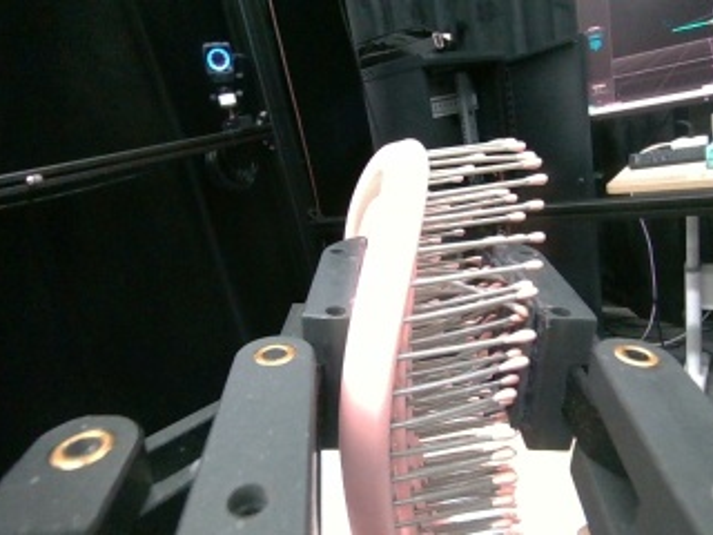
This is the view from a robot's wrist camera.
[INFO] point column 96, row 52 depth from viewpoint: 114 cm
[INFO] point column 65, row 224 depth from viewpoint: 109 cm
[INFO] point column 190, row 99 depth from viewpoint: 130 cm
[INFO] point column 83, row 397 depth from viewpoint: 114 cm
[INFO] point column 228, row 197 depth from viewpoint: 142 cm
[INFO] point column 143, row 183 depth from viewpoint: 123 cm
